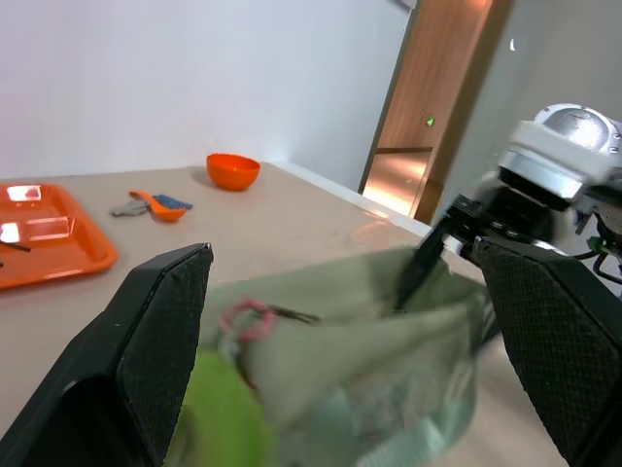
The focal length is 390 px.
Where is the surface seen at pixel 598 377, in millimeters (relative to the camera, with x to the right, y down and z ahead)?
(46, 23, 60)

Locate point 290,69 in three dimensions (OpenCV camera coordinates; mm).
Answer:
(-47, -367, 850)

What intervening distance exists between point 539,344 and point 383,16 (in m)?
1.104

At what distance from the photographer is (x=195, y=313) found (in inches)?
3.58

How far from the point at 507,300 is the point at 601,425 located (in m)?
0.031

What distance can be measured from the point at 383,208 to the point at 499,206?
0.628m

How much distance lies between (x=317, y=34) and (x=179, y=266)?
90.7 cm

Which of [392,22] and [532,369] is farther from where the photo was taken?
[392,22]

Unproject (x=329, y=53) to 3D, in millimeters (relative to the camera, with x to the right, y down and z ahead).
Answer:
(44, -432, 913)

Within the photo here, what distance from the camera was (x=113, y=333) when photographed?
0.204 feet

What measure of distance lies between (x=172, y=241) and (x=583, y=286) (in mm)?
500

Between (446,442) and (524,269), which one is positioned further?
(446,442)

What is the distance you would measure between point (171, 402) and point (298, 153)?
94.5cm

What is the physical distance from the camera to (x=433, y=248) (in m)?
0.246

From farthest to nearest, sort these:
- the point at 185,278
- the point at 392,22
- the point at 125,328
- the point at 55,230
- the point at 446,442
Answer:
the point at 392,22, the point at 55,230, the point at 446,442, the point at 185,278, the point at 125,328

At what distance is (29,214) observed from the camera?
0.481 meters

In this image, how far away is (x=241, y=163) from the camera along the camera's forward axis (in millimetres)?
777

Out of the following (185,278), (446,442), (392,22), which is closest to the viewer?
(185,278)

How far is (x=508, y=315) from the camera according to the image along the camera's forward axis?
88mm

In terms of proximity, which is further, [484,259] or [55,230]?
[55,230]

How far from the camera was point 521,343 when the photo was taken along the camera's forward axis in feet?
0.268

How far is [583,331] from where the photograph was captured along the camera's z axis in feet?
0.208

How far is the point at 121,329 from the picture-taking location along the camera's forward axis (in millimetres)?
63
